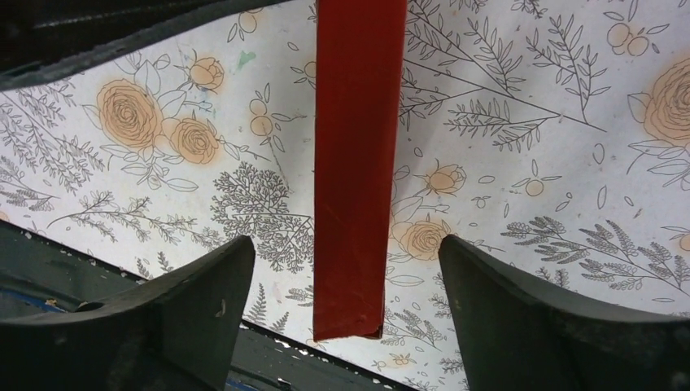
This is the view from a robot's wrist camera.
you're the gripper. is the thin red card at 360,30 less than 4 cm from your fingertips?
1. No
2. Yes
1
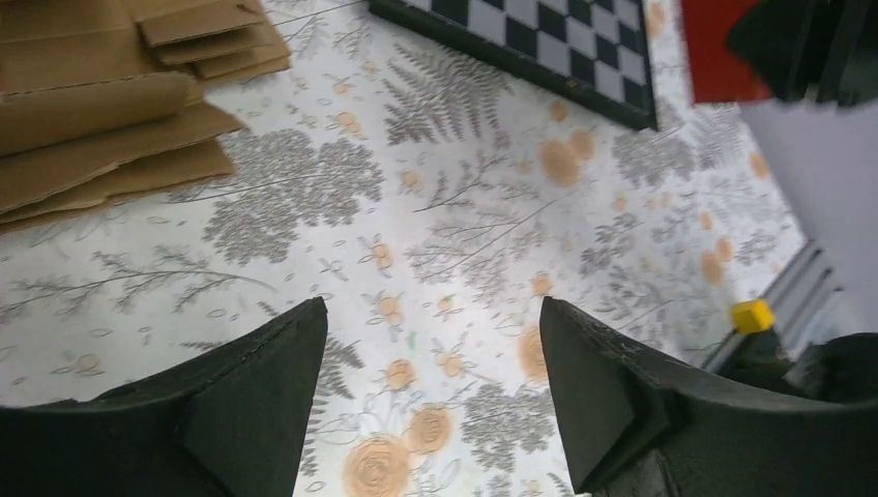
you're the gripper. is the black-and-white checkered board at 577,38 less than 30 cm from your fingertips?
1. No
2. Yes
1
